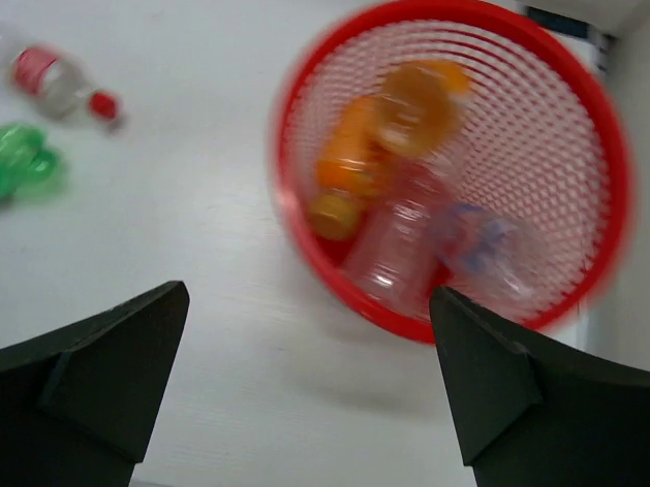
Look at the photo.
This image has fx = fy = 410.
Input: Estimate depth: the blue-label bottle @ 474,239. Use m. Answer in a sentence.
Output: The distance between the lens and the blue-label bottle @ 474,239 is 0.284m.
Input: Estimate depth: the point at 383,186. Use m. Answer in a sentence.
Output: The distance between the lens and the point at 383,186 is 0.326m.
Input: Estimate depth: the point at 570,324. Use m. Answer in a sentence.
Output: The distance between the lens and the point at 570,324 is 0.482m.
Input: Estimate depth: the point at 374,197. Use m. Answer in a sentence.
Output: The distance between the lens and the point at 374,197 is 0.324m.
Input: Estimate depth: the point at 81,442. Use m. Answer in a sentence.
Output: The distance between the lens and the point at 81,442 is 0.087m.
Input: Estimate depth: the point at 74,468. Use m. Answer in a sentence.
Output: The distance between the lens and the point at 74,468 is 0.085m.
